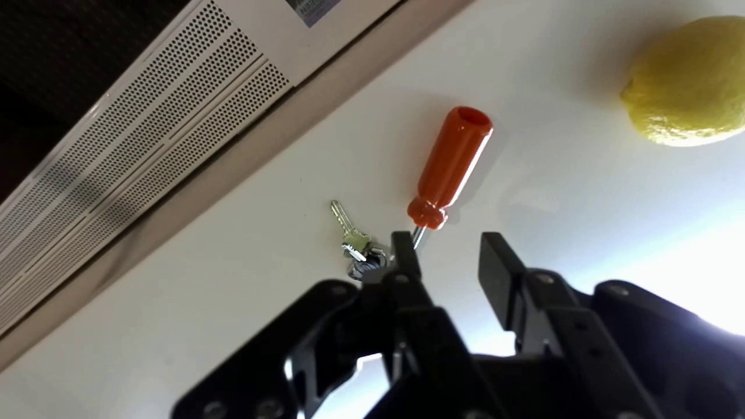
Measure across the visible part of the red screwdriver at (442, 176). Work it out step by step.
Real size ≈ 3.0 cm
Edge pixels: (423, 167), (463, 186)
Apparent size = √((463 - 423)² + (186 - 167)²) = 44 px
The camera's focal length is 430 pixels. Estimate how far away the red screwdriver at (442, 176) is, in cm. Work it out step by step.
Depth = focal length × real size / apparent size = 430 × 3.0 / 44 = 29.3 cm
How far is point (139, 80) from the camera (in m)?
0.416
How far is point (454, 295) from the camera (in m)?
0.399
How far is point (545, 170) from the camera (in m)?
0.315
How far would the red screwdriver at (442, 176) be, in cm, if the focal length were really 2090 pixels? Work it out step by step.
Depth = focal length × real size / apparent size = 2090 × 3.0 / 44 = 142.5 cm
